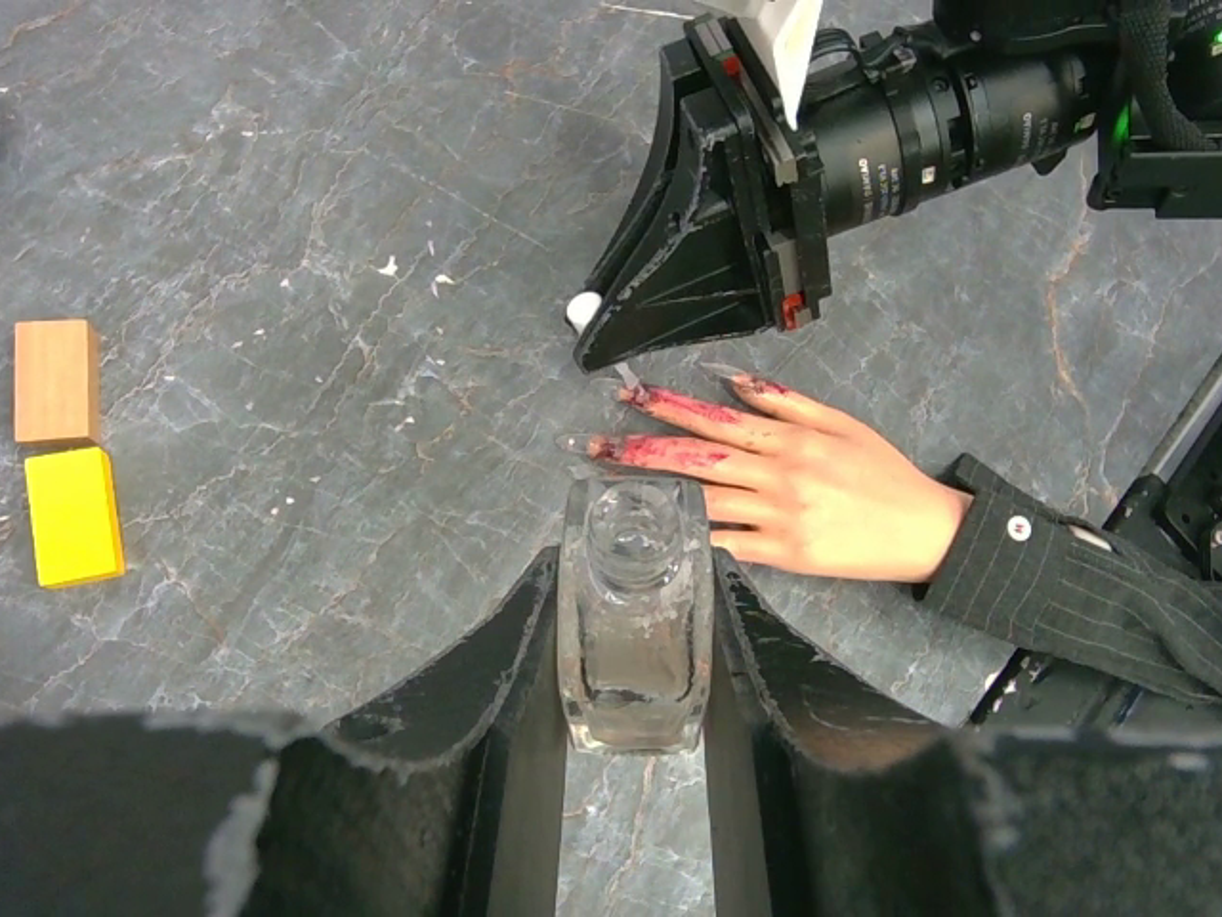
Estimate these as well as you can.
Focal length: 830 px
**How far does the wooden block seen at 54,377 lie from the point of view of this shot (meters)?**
The wooden block seen at 54,377 sits about 0.320 meters away.

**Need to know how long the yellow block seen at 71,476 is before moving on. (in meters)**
Looks like 0.051 meters.

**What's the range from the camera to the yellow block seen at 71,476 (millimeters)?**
312 millimeters, roughly.

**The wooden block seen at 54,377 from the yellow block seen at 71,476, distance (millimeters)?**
Best guess: 41 millimeters.

